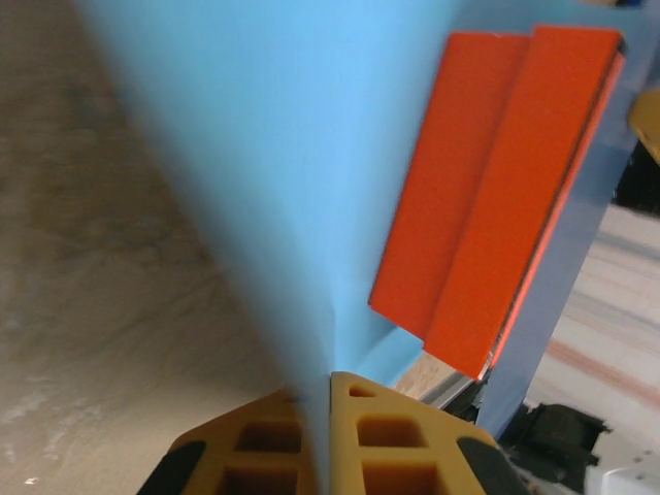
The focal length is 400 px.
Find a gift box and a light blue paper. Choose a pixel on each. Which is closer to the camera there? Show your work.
Gift box: at (495, 186), depth ≈ 17.2 cm
Light blue paper: at (310, 155), depth ≈ 15.0 cm
Depths: 15.0 < 17.2
Closer to the camera: light blue paper
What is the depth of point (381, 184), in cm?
19.0
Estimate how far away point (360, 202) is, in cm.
18.4
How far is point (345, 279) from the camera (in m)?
0.20
